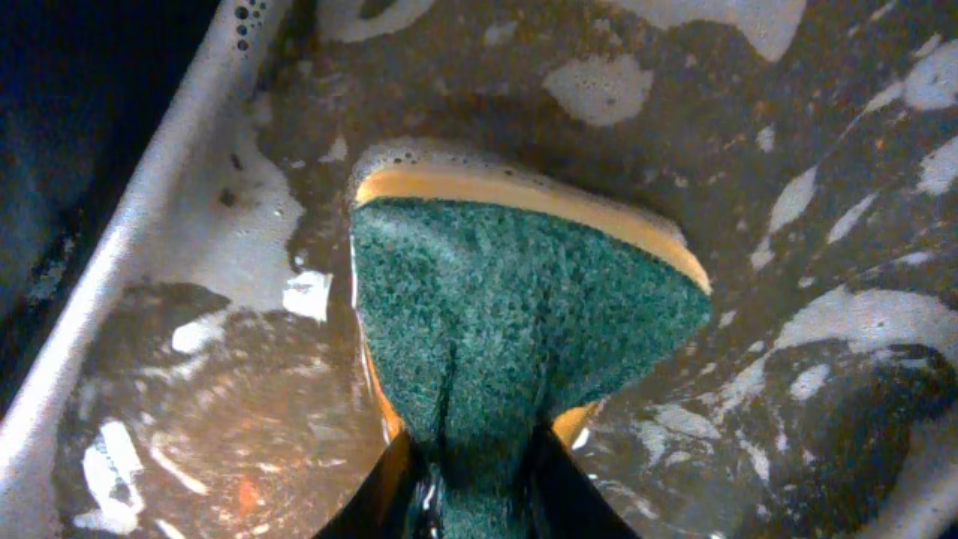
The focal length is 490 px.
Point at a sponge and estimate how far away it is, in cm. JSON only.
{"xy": [533, 291], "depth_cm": 7.5}
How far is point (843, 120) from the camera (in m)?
0.087
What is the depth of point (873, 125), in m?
0.087
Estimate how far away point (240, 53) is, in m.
0.084
